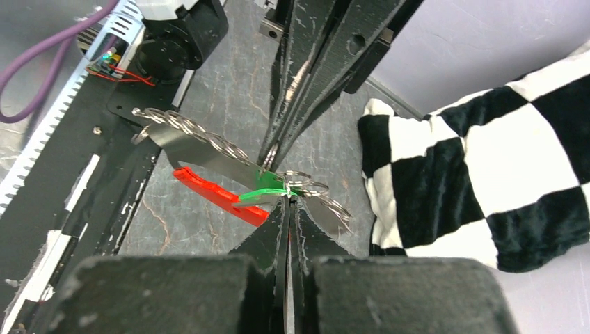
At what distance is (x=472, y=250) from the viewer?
1.706 ft

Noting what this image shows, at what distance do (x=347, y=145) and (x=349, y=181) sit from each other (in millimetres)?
77

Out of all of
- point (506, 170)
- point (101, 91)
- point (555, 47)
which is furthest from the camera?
point (555, 47)

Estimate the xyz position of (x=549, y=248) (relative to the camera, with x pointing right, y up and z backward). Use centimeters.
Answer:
(43.4, -13.5, -50.4)

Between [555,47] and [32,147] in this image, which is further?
[555,47]

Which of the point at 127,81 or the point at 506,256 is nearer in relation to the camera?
the point at 127,81

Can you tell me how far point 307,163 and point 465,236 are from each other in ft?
0.978

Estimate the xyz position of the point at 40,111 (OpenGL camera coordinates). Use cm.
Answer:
(-29.7, 6.6, -35.0)

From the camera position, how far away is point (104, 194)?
1.202 feet

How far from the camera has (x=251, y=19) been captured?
560mm

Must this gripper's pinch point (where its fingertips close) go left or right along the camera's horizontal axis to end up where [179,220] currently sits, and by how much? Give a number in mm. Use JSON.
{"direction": "left", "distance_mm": 155}

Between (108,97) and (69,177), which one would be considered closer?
(69,177)

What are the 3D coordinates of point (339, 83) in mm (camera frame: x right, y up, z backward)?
(28, 51, -180)

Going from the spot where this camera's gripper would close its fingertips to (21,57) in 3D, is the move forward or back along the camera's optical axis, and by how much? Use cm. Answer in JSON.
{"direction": "forward", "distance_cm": 12.2}

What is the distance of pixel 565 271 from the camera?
586 millimetres

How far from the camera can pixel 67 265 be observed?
1.095 feet

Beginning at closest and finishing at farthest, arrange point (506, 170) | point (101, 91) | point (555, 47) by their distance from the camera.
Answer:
point (101, 91) → point (506, 170) → point (555, 47)

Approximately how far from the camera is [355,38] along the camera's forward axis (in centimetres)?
14.5

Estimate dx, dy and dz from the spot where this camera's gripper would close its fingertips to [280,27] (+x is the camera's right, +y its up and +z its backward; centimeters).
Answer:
(-0.6, 10.5, -3.9)

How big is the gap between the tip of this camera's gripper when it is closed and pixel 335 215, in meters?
0.041

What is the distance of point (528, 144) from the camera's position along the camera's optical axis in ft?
1.583

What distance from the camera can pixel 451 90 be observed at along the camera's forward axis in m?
0.783

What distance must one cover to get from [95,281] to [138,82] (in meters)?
0.443

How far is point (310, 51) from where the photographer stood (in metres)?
0.148

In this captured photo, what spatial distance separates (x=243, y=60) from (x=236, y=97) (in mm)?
76

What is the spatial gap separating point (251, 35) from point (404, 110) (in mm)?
444

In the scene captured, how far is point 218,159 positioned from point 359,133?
51.0 cm
